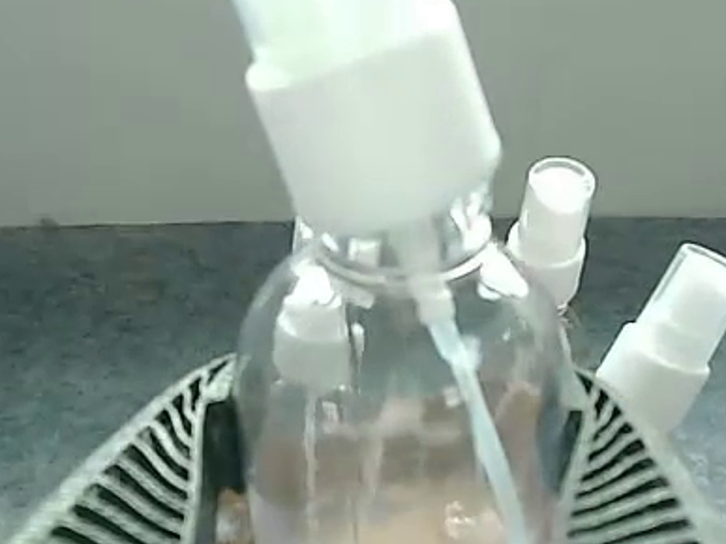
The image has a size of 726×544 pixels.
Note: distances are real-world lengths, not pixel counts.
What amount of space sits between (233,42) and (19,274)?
14.9cm

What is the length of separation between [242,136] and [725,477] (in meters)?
0.274

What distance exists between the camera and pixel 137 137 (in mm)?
425

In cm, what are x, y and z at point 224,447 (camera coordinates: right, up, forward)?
(-1.7, -2.2, 10.9)

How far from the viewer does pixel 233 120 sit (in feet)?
1.410

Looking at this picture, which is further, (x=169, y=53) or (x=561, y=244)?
(x=169, y=53)

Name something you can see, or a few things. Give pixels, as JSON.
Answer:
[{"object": "capped bottle", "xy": [379, 518]}]

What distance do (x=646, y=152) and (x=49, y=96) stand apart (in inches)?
13.01

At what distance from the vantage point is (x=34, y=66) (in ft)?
1.294

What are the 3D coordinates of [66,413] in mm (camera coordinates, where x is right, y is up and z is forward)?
(-115, -54, 335)

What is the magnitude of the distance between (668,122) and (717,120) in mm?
32

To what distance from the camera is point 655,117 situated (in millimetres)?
481

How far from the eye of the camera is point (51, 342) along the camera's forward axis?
36.7 cm

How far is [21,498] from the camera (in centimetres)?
30.0

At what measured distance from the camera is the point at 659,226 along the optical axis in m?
0.513

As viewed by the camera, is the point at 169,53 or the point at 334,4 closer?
the point at 334,4

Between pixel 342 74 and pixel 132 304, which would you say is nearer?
pixel 342 74

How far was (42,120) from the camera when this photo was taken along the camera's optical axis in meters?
0.410
